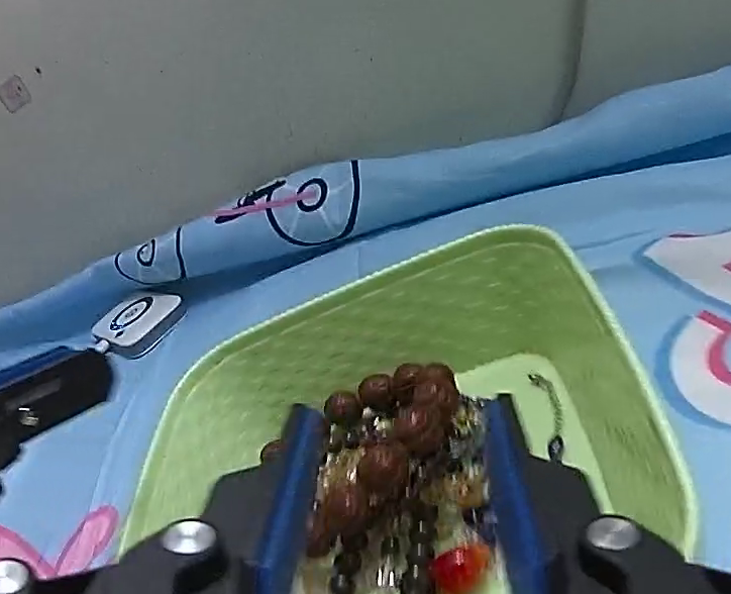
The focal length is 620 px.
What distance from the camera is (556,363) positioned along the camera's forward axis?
0.227 m

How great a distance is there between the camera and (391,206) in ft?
1.148

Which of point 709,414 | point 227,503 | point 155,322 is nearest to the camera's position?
point 227,503

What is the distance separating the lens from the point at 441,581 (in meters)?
0.171

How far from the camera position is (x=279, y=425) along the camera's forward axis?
10.71 inches

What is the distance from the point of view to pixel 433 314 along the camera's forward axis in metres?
0.251

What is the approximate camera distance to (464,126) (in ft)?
1.174

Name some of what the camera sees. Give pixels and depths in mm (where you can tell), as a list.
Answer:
- bracelet (395, 427)
- basket (607, 347): 169 mm

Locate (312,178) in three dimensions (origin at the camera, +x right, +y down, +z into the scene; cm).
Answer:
(-3.3, -7.4, 38.2)

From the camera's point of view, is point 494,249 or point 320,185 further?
point 320,185

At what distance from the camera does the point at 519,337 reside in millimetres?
244

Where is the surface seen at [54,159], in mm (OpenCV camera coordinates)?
(-250, -107, 443)

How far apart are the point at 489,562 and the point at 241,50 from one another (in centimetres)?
31.6

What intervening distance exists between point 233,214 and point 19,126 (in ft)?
0.681

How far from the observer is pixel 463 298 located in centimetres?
24.6

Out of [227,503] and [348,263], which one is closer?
[227,503]

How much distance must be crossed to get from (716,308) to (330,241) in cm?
23.3

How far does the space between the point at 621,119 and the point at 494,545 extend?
21.8 centimetres
